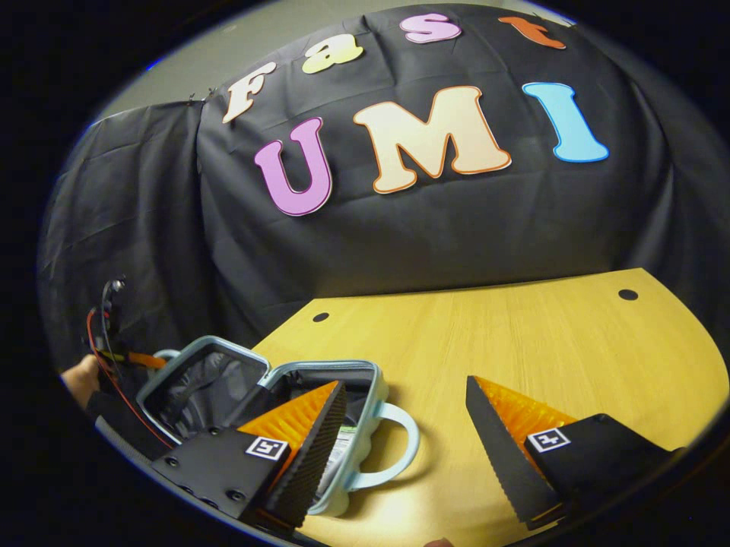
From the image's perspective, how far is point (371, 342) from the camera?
524 mm

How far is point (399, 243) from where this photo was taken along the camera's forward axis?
653 mm

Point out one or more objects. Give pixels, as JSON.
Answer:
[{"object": "suitcase", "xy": [218, 380]}]

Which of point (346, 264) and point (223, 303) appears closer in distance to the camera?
point (346, 264)

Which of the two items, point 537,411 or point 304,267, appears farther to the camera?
point 304,267

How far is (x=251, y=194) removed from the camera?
0.745 meters

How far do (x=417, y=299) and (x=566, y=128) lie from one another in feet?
2.358

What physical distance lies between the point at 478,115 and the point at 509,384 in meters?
0.694

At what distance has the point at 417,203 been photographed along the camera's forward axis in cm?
59.8

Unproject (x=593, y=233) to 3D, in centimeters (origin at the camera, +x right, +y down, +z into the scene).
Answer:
(61.9, -13.6, 44.3)

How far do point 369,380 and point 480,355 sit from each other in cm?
20.9

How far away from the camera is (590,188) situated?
0.404m

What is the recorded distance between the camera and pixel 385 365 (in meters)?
0.439

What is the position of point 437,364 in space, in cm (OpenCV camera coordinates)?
(12.7, 18.7, 39.8)

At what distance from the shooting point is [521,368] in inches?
12.42

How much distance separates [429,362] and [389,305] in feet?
0.884

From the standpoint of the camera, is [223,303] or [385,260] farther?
[223,303]

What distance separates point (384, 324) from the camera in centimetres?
58.1
